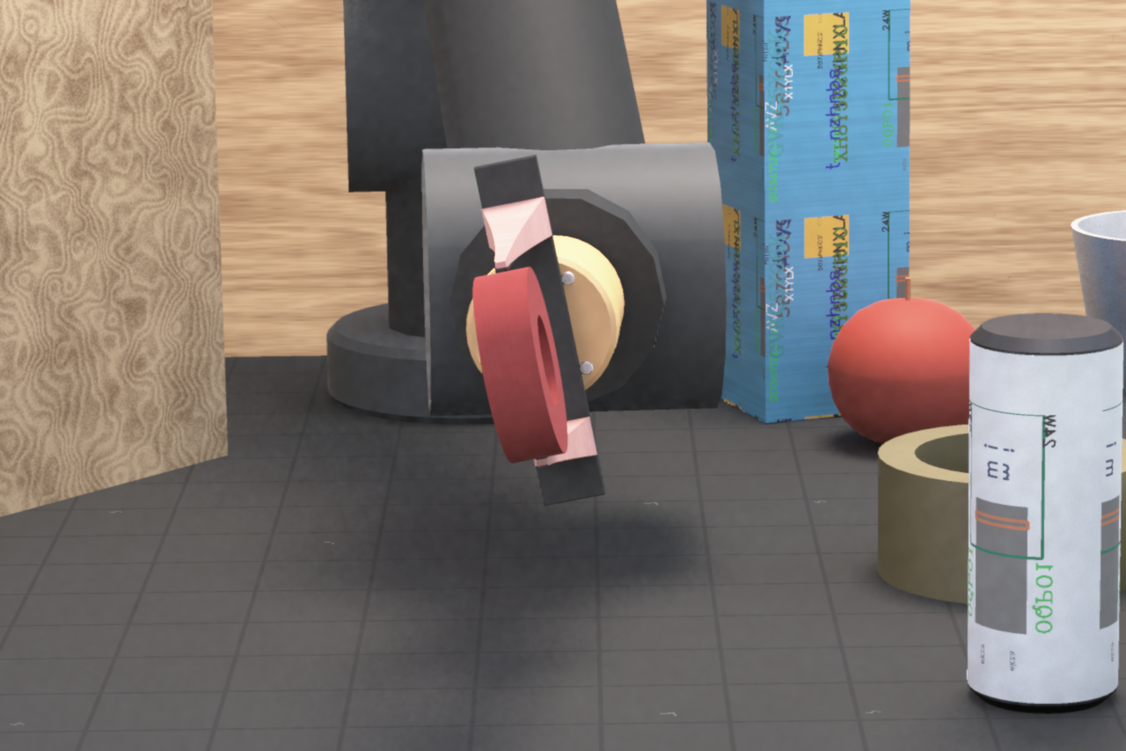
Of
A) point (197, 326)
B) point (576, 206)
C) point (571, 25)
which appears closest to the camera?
point (576, 206)

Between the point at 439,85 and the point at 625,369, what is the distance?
7.51 inches

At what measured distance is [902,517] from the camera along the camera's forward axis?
1.509m

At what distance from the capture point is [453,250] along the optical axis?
152.0cm

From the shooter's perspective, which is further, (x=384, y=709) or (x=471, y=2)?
(x=471, y=2)

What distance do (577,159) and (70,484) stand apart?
0.288 metres

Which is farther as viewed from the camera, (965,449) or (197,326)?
(197,326)

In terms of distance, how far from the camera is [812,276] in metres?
1.791

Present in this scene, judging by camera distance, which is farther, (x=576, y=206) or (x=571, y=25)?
(x=571, y=25)

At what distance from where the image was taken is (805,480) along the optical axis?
1.692 metres

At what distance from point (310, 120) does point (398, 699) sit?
884 mm

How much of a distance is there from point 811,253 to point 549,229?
0.388 metres

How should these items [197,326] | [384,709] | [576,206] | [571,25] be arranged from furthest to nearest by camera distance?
[197,326] > [571,25] > [576,206] > [384,709]

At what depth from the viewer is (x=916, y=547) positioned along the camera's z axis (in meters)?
1.505

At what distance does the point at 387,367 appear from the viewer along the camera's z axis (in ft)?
5.939

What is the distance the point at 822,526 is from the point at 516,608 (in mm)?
174

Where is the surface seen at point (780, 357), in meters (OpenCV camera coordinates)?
(0.101, -0.008, 1.794)

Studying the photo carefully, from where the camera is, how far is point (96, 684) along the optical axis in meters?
1.408

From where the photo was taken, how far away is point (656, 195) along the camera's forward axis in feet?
5.033

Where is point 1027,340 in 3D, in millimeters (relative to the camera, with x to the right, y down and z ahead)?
(159, -12, 1328)

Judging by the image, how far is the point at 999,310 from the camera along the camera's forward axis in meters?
2.247

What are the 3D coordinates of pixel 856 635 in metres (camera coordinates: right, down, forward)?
(0.110, 0.098, 1.455)

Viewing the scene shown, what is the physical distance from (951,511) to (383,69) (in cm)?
42.2
